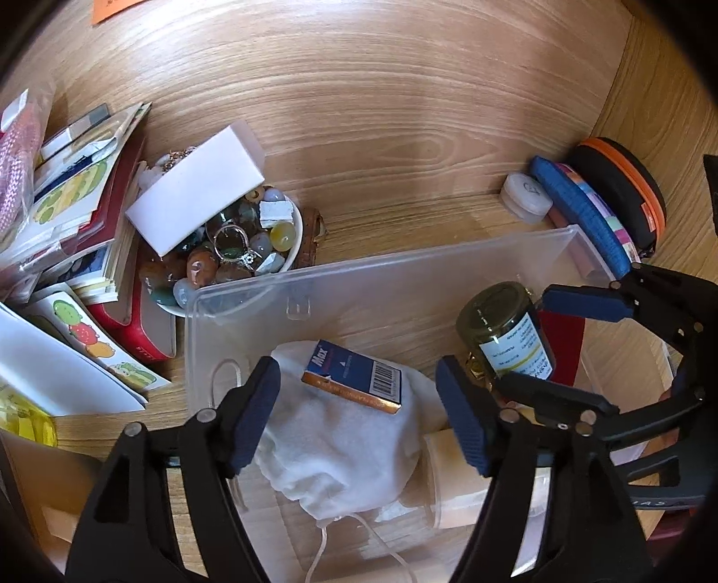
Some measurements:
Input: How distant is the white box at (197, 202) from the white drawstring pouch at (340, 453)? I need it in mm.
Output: 129 mm
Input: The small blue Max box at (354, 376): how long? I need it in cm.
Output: 4.6 cm
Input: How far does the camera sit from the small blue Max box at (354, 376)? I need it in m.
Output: 0.121 m
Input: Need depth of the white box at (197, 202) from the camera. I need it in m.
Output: 0.111 m
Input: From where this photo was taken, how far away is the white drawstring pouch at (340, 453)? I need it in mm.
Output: 97 mm
